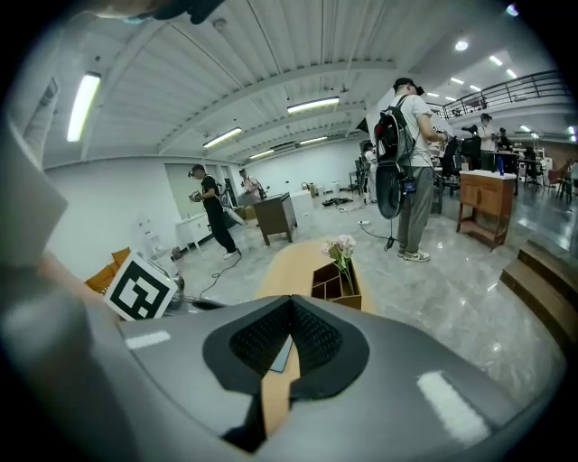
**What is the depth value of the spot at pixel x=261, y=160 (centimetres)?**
467.6 cm

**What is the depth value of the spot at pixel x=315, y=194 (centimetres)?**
490.6 cm

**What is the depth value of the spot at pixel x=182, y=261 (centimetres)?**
246.2 cm

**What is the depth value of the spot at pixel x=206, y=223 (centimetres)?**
346.3 cm

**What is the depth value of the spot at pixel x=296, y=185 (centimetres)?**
496.4 cm

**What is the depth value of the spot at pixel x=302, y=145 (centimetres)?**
440.4 cm

